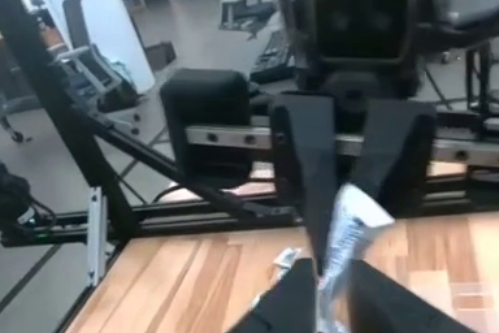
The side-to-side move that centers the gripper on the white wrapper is 12 millimeters to the right.
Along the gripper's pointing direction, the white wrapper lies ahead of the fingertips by 29 millimeters.
